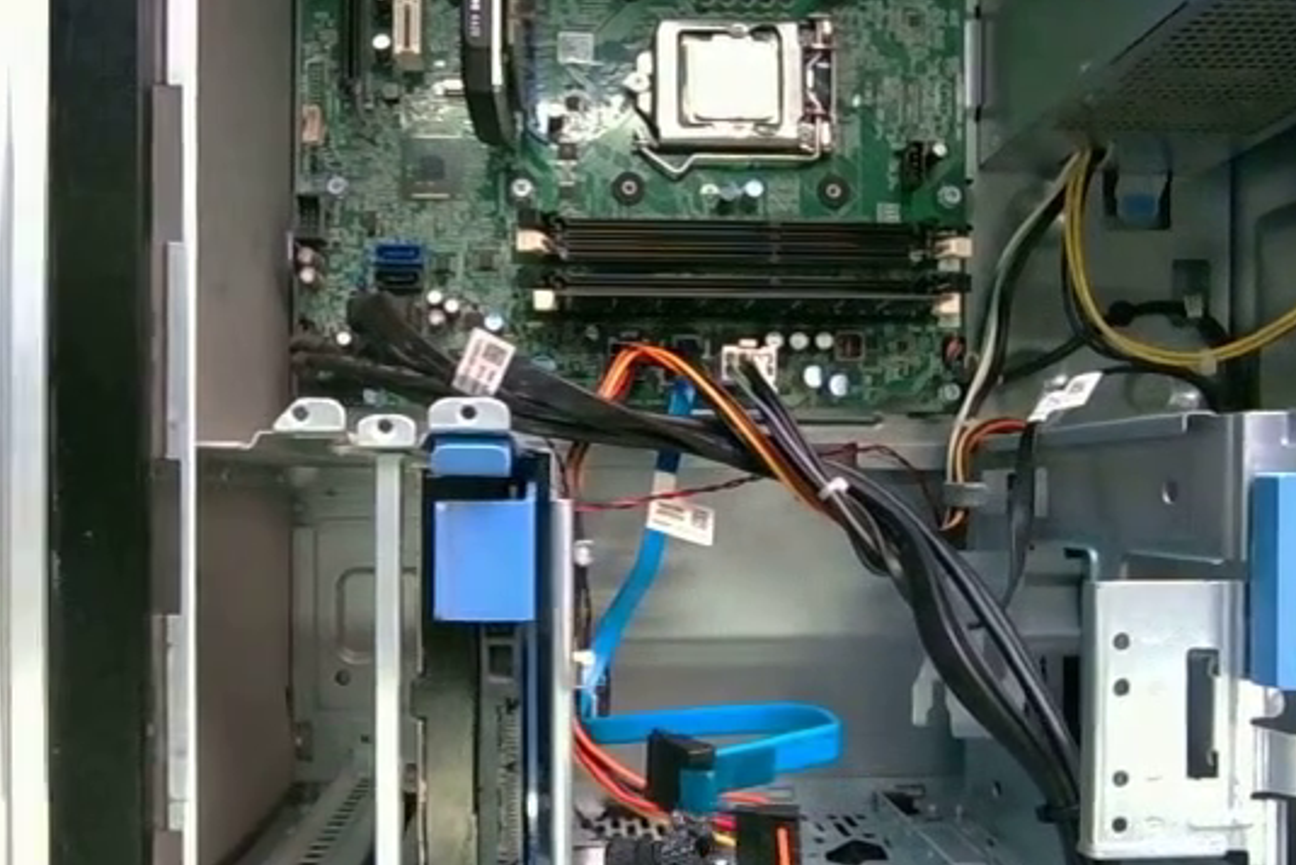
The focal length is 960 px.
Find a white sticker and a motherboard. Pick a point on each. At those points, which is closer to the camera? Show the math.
White sticker: at (679, 517), depth ≈ 30.8 cm
Motherboard: at (592, 129), depth ≈ 34.6 cm
Comparison: 30.8 < 34.6
Closer: white sticker
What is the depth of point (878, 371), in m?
0.35
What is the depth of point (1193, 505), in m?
0.23
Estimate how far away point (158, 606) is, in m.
0.19
